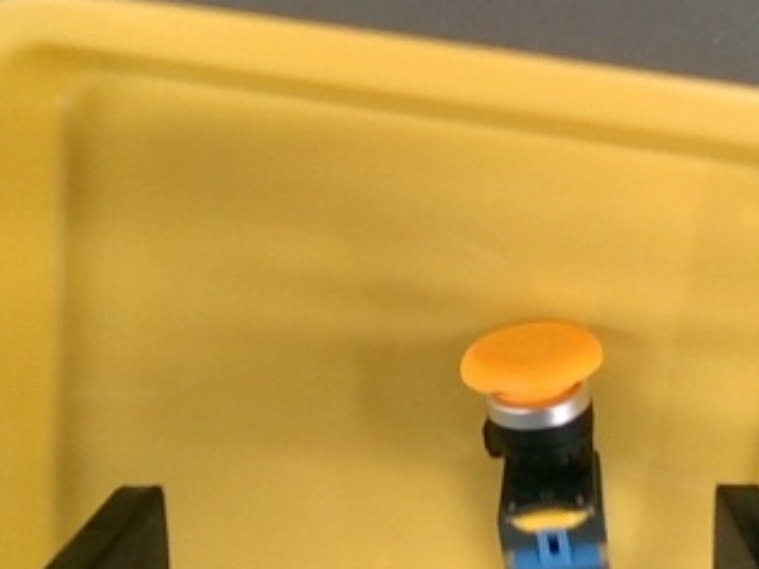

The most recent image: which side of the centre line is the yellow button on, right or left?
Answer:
right
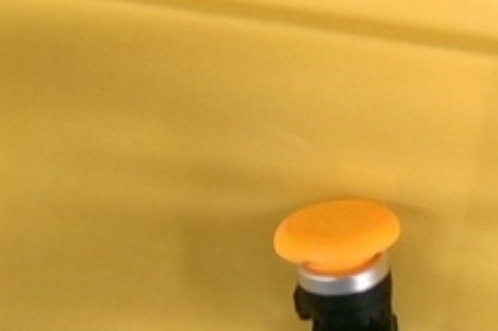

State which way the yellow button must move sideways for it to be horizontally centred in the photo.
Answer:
left
